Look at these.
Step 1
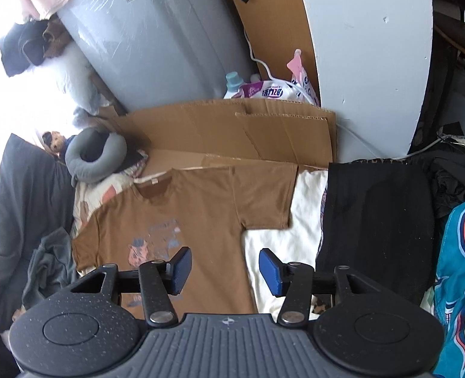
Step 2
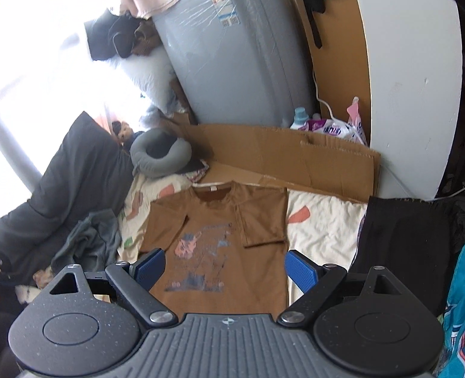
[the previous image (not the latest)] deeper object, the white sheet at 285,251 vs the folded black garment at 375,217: The white sheet
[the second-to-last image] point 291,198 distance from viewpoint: 58 cm
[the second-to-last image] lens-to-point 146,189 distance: 79 cm
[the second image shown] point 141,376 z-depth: 3 cm
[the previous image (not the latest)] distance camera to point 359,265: 37 cm
